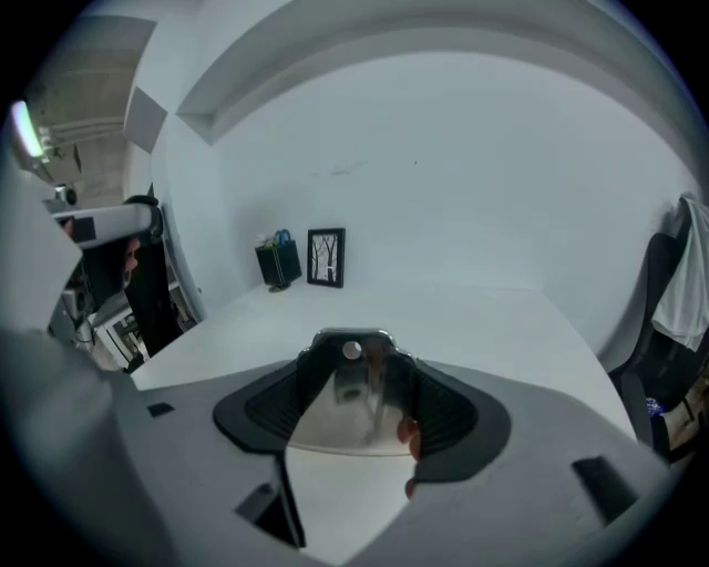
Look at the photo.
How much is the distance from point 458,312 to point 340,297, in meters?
0.257 meters
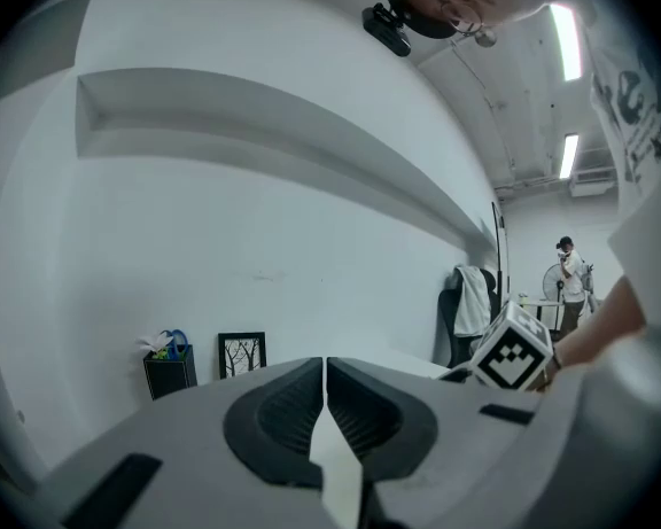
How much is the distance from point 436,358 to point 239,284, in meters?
1.243 meters
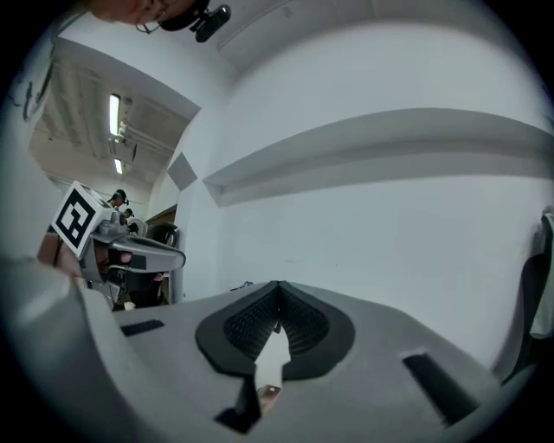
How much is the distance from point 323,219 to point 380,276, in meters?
0.283 meters
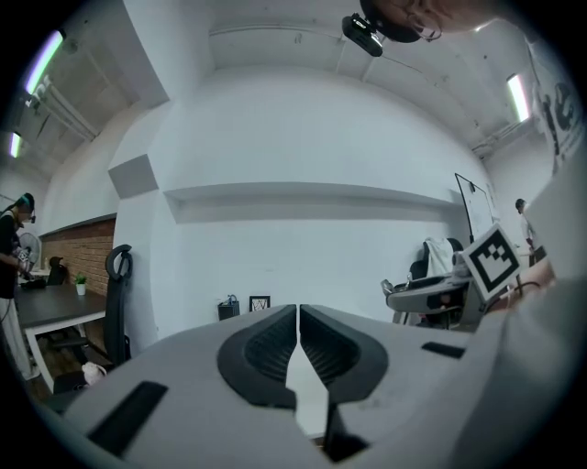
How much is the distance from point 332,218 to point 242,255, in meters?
0.586 meters
